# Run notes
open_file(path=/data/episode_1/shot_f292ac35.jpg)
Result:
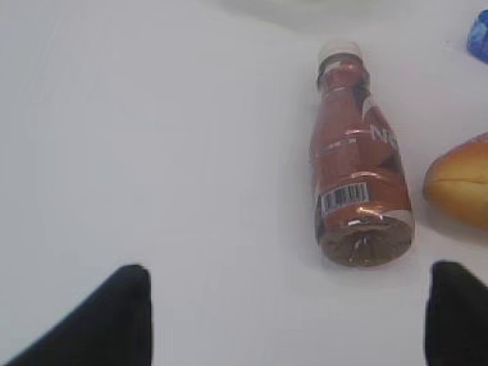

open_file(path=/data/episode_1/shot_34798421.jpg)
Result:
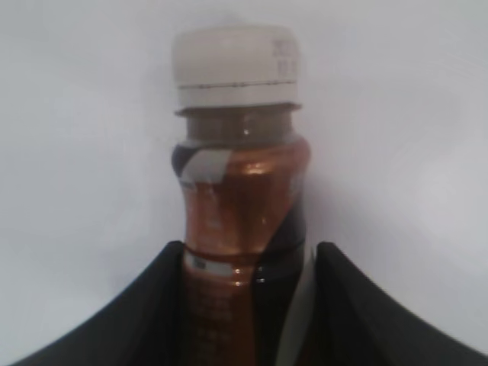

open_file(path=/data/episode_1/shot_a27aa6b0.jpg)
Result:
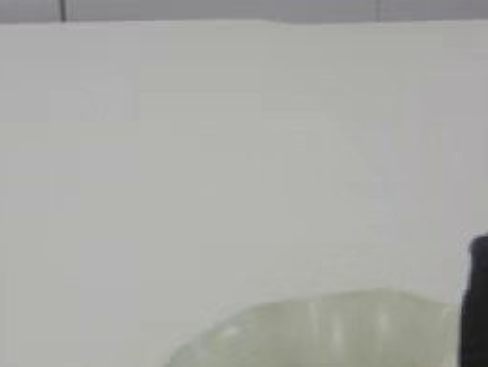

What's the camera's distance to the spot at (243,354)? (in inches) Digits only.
17.3

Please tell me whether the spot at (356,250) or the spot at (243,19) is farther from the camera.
spot at (243,19)

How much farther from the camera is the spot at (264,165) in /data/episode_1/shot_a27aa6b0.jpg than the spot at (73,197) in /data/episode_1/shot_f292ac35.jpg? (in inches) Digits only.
10.0

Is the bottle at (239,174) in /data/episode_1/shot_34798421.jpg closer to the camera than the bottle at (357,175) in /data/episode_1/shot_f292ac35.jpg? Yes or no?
Yes

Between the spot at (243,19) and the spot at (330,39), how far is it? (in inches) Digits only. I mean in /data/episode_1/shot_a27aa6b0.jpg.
4.5

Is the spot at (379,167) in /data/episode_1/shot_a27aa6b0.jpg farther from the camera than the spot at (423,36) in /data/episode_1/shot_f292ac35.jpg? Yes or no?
Yes

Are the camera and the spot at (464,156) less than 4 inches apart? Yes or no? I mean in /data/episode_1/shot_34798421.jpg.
No

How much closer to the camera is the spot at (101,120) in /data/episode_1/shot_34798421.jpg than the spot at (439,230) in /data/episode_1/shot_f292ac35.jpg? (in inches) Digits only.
10.7

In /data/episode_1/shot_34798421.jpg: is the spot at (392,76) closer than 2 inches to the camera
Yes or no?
No

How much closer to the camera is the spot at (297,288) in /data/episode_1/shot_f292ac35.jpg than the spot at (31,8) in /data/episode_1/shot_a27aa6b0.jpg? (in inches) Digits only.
23.0

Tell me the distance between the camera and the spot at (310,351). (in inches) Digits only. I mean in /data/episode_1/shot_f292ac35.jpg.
14.2

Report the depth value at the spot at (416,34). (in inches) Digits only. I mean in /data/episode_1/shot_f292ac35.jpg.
19.6

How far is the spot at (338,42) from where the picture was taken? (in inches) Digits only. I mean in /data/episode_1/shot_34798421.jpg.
4.8

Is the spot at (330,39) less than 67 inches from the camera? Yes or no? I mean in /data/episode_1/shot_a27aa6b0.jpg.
Yes

